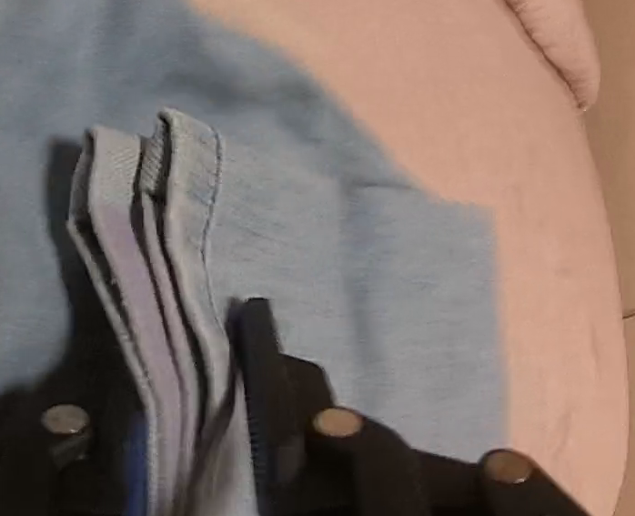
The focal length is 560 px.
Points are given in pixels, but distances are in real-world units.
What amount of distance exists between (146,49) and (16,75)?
0.041 metres

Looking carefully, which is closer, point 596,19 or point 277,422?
point 277,422

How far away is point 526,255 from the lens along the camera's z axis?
42.5 centimetres

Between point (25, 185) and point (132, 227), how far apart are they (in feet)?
0.088

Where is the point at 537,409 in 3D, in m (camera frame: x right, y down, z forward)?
(0.166, 0.116, 0.386)

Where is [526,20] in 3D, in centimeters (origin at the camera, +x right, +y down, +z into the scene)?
(27.7, -28.4, 63.0)

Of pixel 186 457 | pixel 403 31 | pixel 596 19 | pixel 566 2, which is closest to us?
pixel 186 457

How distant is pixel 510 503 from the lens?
69 mm

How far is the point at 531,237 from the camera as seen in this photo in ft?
1.478

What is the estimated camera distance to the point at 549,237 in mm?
494

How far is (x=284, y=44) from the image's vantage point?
0.217 meters

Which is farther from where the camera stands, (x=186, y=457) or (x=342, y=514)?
(x=186, y=457)

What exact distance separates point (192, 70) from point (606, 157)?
123.8 cm

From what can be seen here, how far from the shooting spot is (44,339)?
0.101 metres

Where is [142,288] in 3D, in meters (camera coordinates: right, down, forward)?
(-0.033, 0.006, 0.102)

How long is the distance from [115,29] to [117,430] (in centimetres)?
10.2

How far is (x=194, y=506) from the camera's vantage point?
99mm

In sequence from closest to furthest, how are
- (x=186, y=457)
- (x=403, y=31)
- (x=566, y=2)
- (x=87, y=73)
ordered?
(x=186, y=457)
(x=87, y=73)
(x=403, y=31)
(x=566, y=2)

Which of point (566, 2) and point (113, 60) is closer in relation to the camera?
point (113, 60)

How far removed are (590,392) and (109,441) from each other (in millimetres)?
589

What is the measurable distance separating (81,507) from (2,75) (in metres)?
0.093

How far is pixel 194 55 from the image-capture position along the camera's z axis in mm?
156

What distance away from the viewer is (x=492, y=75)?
0.464m
